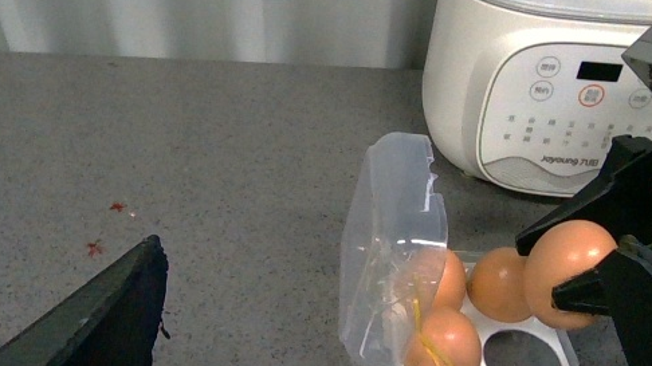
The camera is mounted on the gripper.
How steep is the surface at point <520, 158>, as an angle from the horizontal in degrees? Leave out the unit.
89

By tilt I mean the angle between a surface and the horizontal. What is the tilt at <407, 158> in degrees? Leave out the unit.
19

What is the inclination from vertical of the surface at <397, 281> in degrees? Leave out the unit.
7

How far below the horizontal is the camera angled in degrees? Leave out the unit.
36

